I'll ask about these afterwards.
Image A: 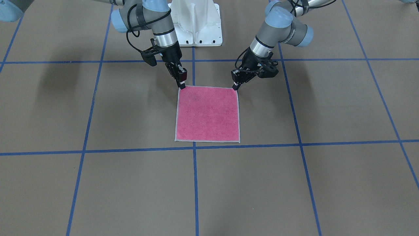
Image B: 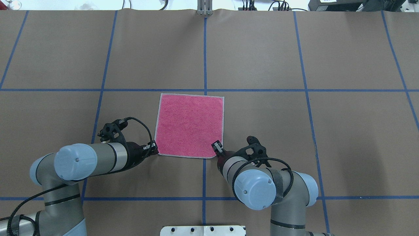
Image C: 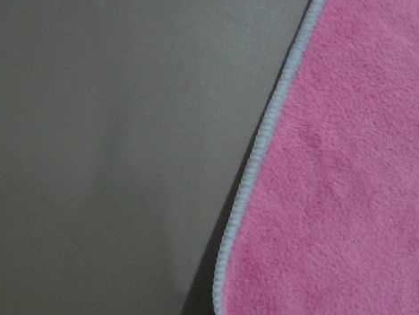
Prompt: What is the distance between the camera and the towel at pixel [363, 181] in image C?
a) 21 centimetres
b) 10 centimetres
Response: a)

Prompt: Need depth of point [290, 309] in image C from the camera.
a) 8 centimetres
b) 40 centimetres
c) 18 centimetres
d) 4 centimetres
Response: c)

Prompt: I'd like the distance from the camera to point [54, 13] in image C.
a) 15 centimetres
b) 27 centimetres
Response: a)

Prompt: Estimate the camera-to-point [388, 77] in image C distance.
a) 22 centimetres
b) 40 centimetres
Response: a)

